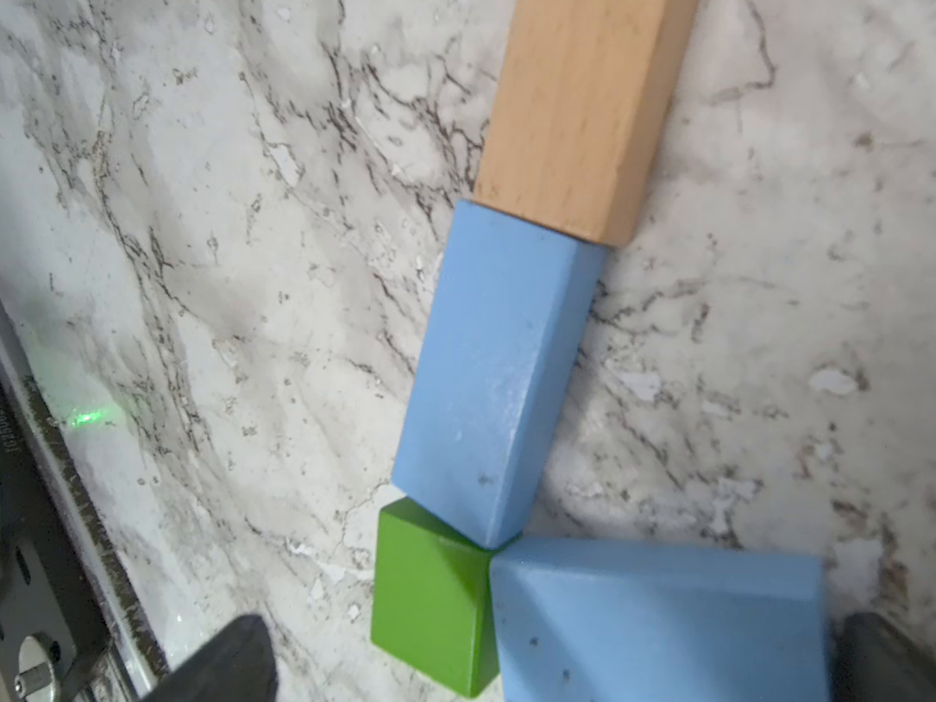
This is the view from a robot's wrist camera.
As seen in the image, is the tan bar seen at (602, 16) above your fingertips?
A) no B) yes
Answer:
B
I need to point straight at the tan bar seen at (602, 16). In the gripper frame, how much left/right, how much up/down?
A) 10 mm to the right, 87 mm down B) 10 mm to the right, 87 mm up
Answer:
B
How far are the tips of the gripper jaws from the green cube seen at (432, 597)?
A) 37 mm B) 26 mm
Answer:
A
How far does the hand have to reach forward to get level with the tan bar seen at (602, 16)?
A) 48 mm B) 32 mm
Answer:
A
